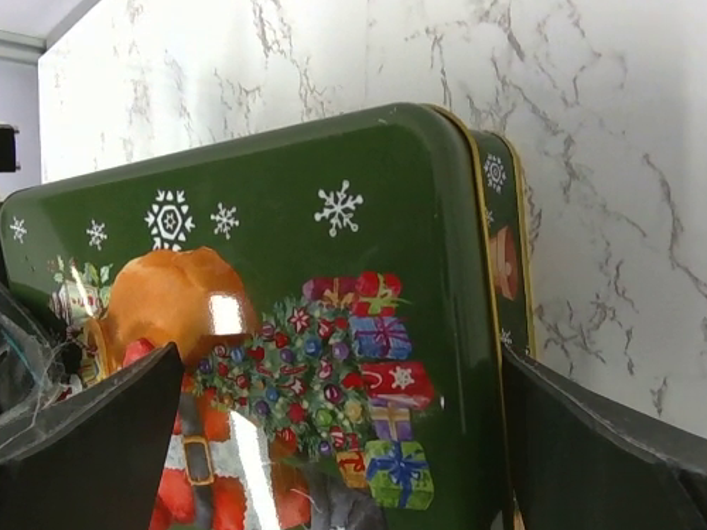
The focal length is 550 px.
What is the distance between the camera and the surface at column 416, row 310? It's about 11.4 centimetres away.
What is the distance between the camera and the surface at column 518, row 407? It's about 12.7 centimetres away.
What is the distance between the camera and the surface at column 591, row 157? It's about 15.7 centimetres away.
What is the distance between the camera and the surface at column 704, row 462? It's about 7.3 centimetres away.
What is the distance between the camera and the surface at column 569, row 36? It's about 16.1 centimetres away.
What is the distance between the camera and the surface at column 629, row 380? It's about 15.0 centimetres away.
